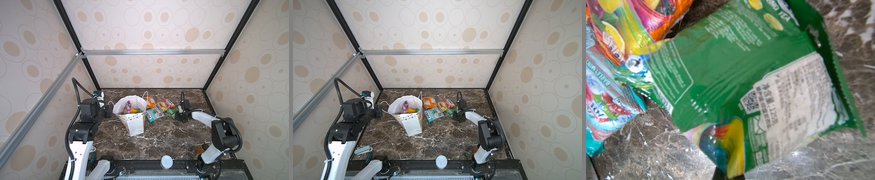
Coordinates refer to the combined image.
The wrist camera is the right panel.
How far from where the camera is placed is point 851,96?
9.8cm

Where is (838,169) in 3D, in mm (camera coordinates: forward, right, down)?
(107, 104, 72)

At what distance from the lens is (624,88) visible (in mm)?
119

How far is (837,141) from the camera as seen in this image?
0.105m

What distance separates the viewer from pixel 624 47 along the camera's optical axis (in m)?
0.098

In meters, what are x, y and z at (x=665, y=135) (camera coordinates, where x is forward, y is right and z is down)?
(0.155, -0.092, 0.061)

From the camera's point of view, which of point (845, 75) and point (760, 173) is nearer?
point (845, 75)

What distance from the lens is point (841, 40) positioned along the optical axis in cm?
9.5

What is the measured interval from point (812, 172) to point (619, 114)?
223mm

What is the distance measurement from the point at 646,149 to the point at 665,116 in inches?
2.65

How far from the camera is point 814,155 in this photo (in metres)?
0.111

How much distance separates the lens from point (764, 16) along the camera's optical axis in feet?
0.254

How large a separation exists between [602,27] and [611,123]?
0.102m

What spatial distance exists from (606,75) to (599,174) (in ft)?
0.733

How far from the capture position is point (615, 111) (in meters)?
0.126

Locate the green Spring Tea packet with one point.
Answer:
(725, 61)

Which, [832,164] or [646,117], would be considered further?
[646,117]
